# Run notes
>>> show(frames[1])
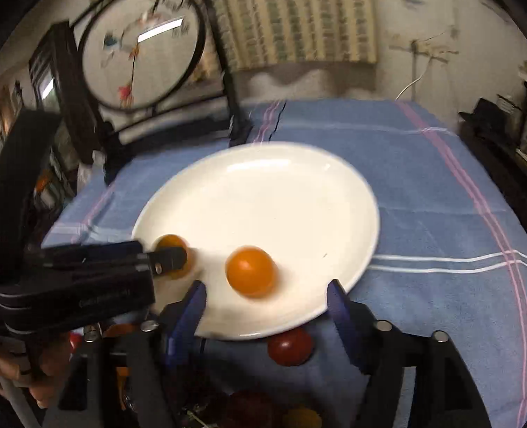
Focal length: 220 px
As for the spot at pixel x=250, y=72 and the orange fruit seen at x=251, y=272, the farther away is the spot at pixel x=250, y=72.
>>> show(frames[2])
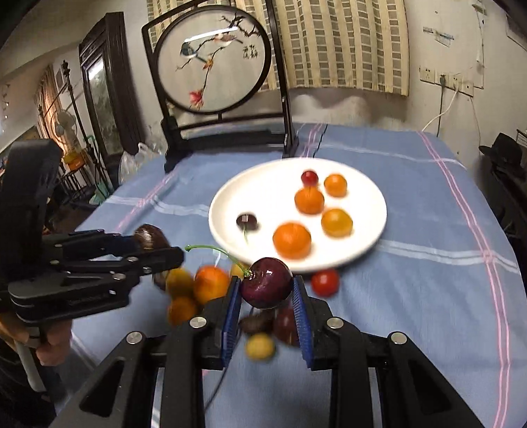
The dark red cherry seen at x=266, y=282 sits 10.7 centimeters from the camera.
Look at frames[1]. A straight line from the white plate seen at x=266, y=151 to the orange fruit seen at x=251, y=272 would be 19.4 centimeters long.
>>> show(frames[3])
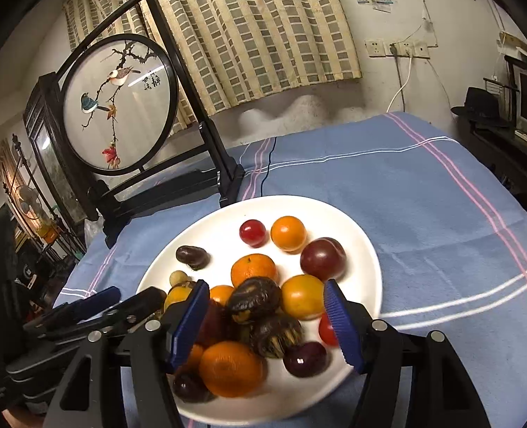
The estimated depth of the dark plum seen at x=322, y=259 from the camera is 16.4 centimeters.
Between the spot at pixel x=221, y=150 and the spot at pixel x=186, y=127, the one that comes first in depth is the spot at pixel x=221, y=150.
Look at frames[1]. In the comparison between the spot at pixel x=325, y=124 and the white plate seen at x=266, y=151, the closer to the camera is the white plate seen at x=266, y=151.
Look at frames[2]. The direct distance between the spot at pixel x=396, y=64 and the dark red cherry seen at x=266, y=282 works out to 104.7 centimeters.
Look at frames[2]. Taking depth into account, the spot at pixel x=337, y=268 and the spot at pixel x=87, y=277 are 24.2 centimeters apart.
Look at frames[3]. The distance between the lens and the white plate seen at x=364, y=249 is 16.9 centimeters.
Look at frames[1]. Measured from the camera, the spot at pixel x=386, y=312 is 13.7 centimeters away.
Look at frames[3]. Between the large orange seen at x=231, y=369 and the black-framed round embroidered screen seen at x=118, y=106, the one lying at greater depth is the black-framed round embroidered screen.
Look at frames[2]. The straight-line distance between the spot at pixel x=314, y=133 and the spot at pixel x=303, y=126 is 6.0 centimeters.
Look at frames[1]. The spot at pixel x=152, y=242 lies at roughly 21.8 centimeters from the camera.
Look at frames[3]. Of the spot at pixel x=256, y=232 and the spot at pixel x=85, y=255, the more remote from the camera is the spot at pixel x=85, y=255.
